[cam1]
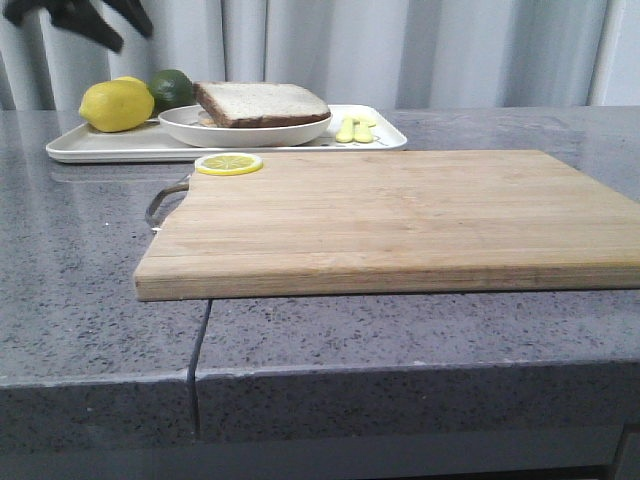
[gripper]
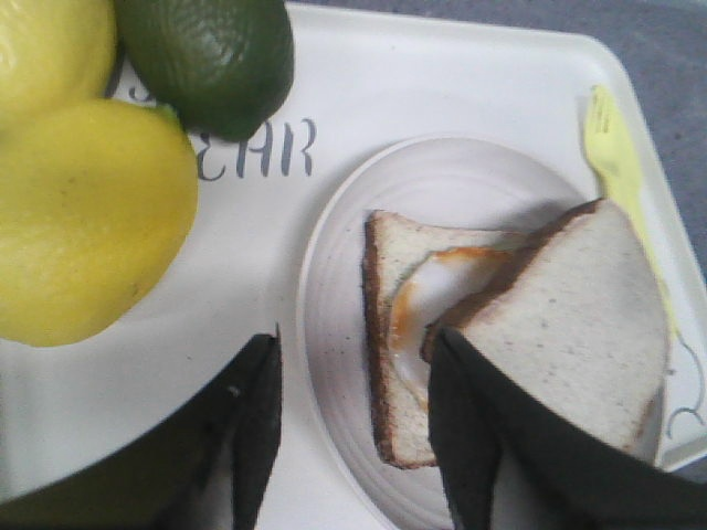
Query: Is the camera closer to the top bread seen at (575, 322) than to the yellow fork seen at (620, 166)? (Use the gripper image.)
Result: yes
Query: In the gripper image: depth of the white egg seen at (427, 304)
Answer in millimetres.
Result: 232 millimetres
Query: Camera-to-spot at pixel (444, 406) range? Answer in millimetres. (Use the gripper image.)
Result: 106 millimetres
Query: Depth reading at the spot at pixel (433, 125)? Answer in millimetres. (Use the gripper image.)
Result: 303 millimetres
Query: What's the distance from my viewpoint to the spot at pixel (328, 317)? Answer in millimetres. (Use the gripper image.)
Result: 244 millimetres
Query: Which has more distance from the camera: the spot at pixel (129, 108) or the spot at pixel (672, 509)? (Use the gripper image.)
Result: the spot at pixel (129, 108)
